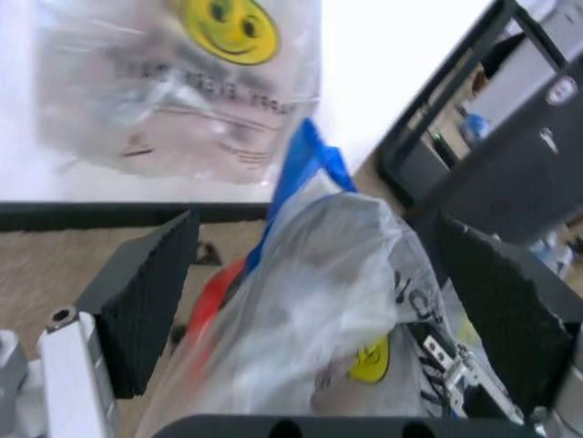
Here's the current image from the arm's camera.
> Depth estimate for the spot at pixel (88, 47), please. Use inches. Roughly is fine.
10 inches
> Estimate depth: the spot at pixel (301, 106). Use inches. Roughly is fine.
16 inches
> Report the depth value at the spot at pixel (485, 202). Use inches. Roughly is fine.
27 inches
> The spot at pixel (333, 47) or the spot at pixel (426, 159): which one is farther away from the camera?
the spot at pixel (426, 159)
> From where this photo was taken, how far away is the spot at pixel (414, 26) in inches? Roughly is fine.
20 inches
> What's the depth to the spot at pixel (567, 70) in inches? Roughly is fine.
23 inches
